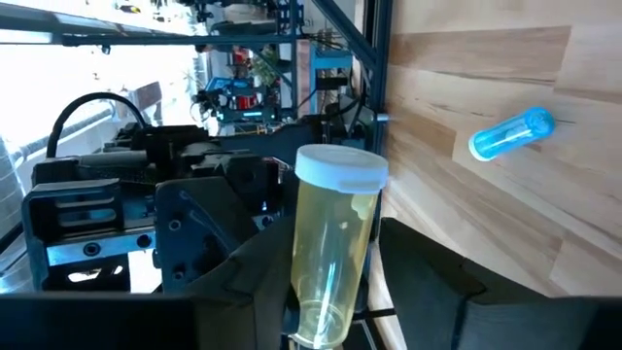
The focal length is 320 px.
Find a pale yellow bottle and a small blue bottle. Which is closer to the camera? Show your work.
Pale yellow bottle: pixel (342, 171), depth ≈ 9.1 cm
Small blue bottle: pixel (530, 126), depth ≈ 22.8 cm
Comparison: 9.1 < 22.8
Closer: pale yellow bottle
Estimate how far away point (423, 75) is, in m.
0.401
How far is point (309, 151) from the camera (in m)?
0.104
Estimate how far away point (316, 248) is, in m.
0.099
